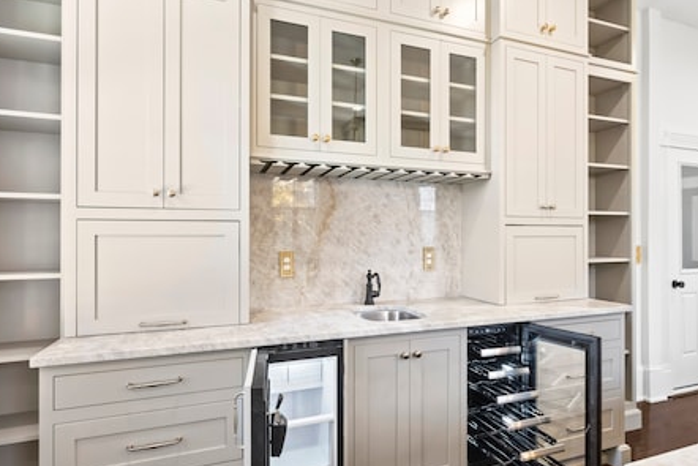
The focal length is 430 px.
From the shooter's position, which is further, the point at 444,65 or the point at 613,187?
the point at 613,187

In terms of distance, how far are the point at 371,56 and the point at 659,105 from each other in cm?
284

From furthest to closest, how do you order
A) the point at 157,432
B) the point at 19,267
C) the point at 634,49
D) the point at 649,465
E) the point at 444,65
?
the point at 634,49
the point at 444,65
the point at 19,267
the point at 157,432
the point at 649,465

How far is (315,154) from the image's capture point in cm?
220

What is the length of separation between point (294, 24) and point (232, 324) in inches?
60.2

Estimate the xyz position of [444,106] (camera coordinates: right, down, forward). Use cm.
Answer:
(56, -74, 248)

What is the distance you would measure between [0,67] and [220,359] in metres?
1.69

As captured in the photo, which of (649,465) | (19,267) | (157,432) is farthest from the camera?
(19,267)

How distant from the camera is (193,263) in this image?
6.30 feet

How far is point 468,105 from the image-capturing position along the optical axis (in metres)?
2.57

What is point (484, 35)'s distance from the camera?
2.56 m

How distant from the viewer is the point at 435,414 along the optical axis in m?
2.07

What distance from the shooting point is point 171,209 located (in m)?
1.89

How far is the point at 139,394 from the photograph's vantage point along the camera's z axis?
1.65 metres

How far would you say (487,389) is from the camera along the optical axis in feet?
7.23

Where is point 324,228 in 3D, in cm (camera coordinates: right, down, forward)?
(-15, -3, 258)

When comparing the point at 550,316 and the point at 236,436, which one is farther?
the point at 550,316

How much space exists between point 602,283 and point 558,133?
4.48 ft

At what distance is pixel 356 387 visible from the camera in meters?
1.91

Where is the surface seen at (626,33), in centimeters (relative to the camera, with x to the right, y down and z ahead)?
(203, -146, 308)

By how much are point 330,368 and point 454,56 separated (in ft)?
6.21

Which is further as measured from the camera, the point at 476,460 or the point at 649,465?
the point at 476,460

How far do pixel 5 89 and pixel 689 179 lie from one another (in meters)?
5.07
